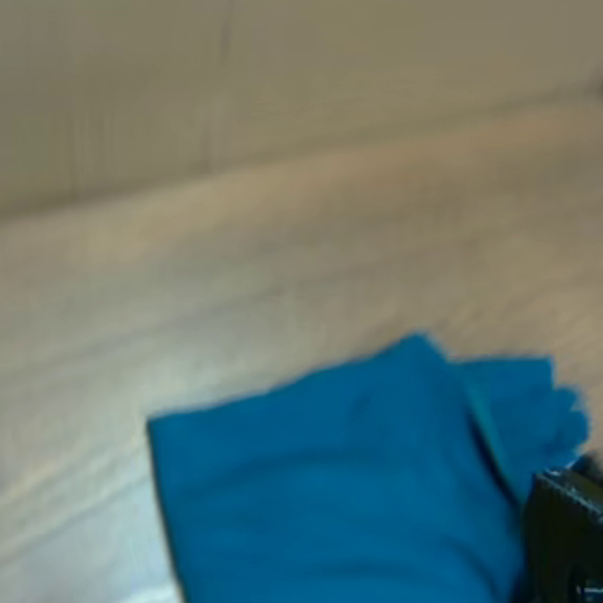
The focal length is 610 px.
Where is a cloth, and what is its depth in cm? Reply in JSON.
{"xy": [339, 502], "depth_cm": 48.4}
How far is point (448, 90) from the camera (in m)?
0.766
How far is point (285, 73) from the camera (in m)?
0.618
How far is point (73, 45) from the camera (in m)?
0.486
